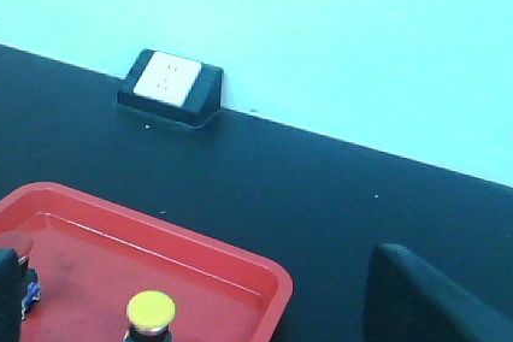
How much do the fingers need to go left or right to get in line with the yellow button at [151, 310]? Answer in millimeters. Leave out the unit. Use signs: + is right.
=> -31
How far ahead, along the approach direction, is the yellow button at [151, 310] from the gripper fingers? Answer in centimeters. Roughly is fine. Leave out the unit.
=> 29
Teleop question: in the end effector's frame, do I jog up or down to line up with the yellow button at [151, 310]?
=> down
